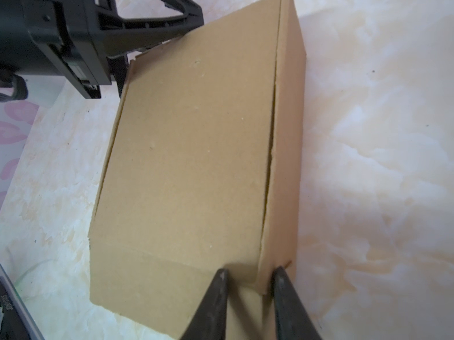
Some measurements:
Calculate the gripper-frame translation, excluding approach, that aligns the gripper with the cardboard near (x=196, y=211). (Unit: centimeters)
left 2.9 centimeters, up 1.8 centimeters
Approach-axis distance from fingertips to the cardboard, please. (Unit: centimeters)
2.6 centimeters
